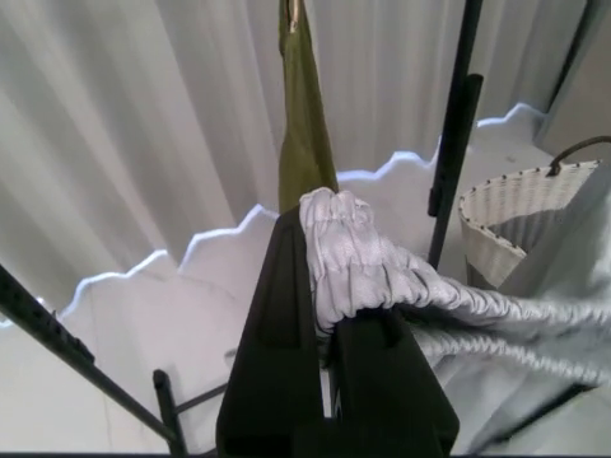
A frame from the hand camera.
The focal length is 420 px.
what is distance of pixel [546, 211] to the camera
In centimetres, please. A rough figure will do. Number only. 102
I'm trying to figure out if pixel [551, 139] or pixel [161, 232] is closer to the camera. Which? pixel [161, 232]
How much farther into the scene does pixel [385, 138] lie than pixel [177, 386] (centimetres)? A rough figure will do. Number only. 43
